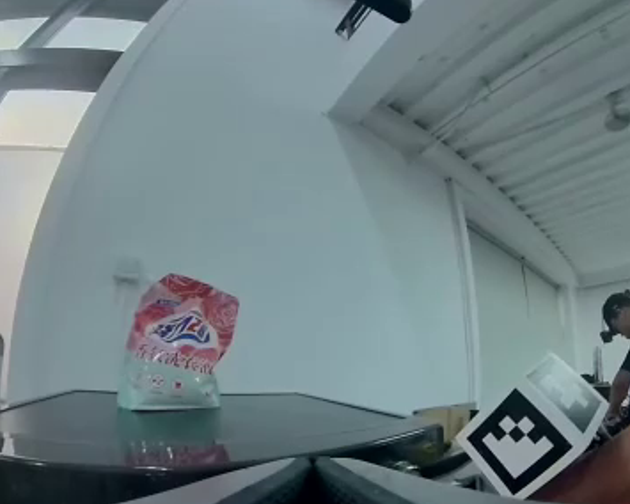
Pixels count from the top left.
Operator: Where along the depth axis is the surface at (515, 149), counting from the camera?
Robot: ~210 centimetres
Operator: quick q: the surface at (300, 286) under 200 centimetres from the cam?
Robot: Yes
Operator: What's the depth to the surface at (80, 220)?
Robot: ~83 centimetres
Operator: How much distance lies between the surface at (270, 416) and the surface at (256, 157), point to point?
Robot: ~121 centimetres
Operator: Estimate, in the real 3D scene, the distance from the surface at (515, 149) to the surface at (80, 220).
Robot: ~298 centimetres
